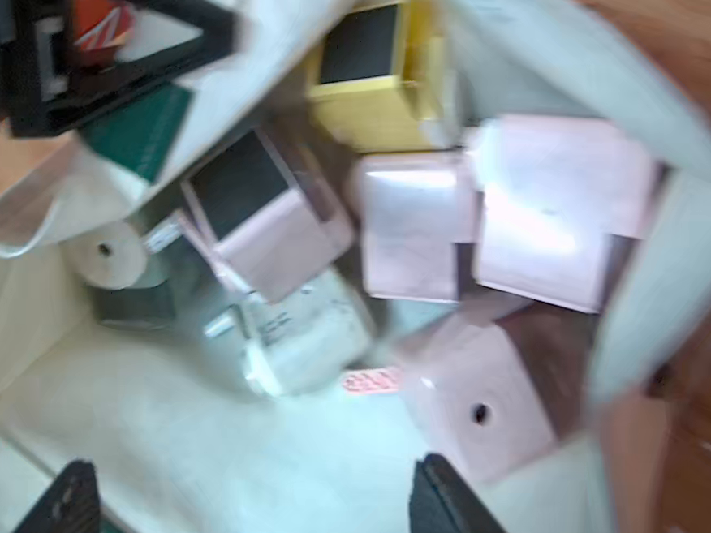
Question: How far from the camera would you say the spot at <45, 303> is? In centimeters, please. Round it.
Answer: about 27 centimeters

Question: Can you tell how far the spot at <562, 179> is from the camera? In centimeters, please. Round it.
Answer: about 26 centimeters

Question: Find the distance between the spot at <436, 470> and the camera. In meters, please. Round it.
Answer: about 0.10 meters

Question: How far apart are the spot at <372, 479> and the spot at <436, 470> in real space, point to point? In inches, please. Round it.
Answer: about 9 inches

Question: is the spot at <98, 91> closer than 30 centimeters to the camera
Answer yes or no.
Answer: yes

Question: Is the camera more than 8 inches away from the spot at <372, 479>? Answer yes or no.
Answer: yes

